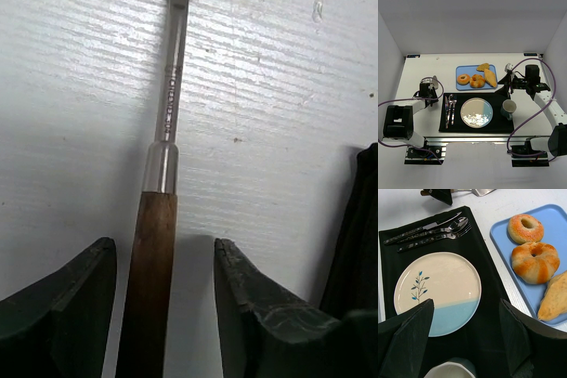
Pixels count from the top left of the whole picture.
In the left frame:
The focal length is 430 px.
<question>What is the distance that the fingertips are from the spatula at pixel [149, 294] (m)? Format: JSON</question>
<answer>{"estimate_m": 0.034}</answer>
